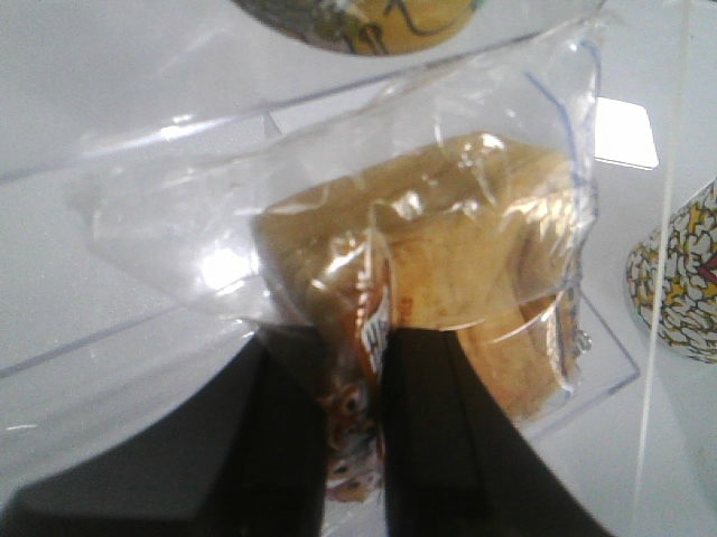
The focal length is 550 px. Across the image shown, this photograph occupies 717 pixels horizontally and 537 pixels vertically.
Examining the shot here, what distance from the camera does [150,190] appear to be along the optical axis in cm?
30.2

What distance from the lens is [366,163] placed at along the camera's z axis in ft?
1.090

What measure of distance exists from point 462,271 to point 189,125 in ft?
0.810

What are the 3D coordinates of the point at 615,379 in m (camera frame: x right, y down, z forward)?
(0.142, 0.076, 0.307)

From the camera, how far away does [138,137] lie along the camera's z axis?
0.317 m

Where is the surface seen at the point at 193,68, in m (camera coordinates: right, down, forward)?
(-0.106, -0.111, 0.351)

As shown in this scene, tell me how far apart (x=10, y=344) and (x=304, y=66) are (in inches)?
9.39

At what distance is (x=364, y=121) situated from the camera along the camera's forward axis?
13.94 inches

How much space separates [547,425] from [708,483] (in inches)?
3.58

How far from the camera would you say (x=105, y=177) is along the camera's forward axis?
0.301m

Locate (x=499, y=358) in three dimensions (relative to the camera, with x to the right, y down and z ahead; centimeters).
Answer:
(3.3, 2.8, 13.2)

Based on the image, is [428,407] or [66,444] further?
[66,444]

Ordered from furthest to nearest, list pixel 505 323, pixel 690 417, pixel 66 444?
1. pixel 690 417
2. pixel 66 444
3. pixel 505 323

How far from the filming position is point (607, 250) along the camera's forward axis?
0.350 metres

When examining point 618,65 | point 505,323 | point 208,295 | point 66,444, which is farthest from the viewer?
point 618,65

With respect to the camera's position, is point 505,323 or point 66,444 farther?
point 66,444

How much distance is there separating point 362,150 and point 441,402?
26.5 centimetres

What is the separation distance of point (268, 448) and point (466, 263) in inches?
2.65

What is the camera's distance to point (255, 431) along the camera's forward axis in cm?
8.4

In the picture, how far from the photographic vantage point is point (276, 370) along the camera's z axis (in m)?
0.102

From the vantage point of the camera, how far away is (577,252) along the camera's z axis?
14.8 centimetres

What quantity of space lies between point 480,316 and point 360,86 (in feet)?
0.900

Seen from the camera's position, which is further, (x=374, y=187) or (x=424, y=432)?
(x=374, y=187)
